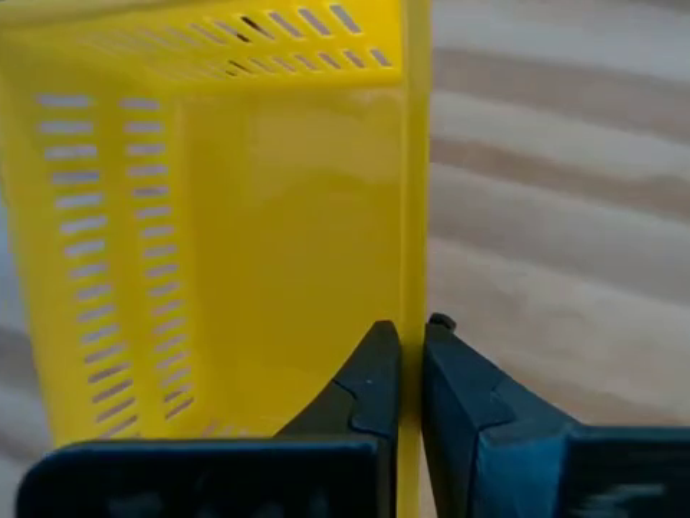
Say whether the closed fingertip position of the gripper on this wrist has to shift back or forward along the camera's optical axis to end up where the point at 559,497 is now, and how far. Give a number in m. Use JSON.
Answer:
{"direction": "back", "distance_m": 0.068}

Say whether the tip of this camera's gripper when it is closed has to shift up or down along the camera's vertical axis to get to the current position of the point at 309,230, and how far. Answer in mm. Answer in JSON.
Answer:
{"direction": "up", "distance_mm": 29}

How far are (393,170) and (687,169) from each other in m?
0.193

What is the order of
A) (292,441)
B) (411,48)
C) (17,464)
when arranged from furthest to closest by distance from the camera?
1. (17,464)
2. (411,48)
3. (292,441)

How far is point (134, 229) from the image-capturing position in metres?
0.168

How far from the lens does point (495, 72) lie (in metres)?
0.275

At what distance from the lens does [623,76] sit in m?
0.259

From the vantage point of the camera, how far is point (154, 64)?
0.526ft

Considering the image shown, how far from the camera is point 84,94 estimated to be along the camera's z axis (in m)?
0.150

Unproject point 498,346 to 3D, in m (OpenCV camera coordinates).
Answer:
(0.088, 0.050, 0.266)

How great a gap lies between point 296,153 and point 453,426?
12.5cm

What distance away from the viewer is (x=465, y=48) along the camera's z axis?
0.918 feet

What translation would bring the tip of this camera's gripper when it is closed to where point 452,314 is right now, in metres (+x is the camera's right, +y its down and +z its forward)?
(0.049, 0.014, 0.163)

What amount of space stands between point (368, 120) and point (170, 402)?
0.131 metres

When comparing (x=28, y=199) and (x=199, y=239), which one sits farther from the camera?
(x=199, y=239)

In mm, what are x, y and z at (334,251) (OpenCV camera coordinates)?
(-4, -3, 174)

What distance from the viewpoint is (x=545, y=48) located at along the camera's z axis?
27.0 cm

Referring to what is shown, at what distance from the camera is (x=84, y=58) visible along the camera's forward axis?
0.149 m

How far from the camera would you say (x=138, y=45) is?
0.150 metres

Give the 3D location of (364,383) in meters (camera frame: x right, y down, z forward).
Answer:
(0.003, 0.019, 0.073)

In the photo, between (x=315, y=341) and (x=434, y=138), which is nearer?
(x=315, y=341)

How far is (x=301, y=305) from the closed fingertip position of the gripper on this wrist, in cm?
7.7

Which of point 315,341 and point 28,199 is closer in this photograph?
point 28,199

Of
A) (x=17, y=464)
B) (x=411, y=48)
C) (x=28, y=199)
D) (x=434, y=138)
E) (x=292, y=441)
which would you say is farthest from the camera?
(x=17, y=464)

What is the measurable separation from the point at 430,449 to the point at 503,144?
8.95 inches

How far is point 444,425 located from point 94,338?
0.131 metres

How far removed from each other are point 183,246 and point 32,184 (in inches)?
2.19
